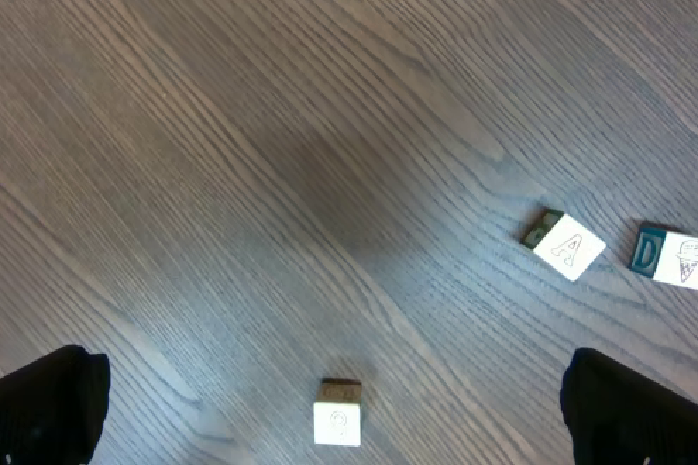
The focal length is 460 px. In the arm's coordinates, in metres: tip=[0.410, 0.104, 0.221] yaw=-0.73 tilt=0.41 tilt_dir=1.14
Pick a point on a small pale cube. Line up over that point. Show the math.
Small pale cube: at (677, 258)
Where the gripper would land: (357, 239)
Gap right in the image: about 0.187 m
Gap up in the image: about -0.002 m
Image right, in the arm's axes = (cos(yaw), sin(yaw)) = (cos(-0.73), sin(-0.73)) = (0.745, -0.667)
Image up, in the arm's axes = (-sin(yaw), cos(yaw)) = (0.667, 0.745)
Move = gap right * image right + gap up * image up = 0.187 * (0.745, -0.667) + (-0.002) * (0.667, 0.745) = (0.138, -0.126) m
Target = tip + move = (0.410, 0.104) + (0.138, -0.126) = (0.548, -0.022) m
Distance to move = sqrt(0.138^2 + (-0.126)^2) = 0.187 m
Lined up to begin with (within 0.02 m)? 0.187 >= 0.02, so no
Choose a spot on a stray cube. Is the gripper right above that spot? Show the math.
Stray cube: at (561, 241)
Where the gripper would land: (357, 239)
Gap right in the image: about 0.122 m
Gap up in the image: about 0.006 m
Image right, in the arm's axes = (cos(yaw), sin(yaw)) = (cos(-0.73), sin(-0.73)) = (0.745, -0.667)
Image up, in the arm's axes = (-sin(yaw), cos(yaw)) = (0.667, 0.745)
Move = gap right * image right + gap up * image up = 0.122 * (0.745, -0.667) + 0.006 * (0.667, 0.745) = (0.095, -0.077) m
Target = tip + move = (0.410, 0.104) + (0.095, -0.077) = (0.505, 0.027) m
Distance to move = sqrt(0.095^2 + (-0.077)^2) = 0.122 m
Lined up (within 0.02 m)? 0.122 >= 0.02, so no
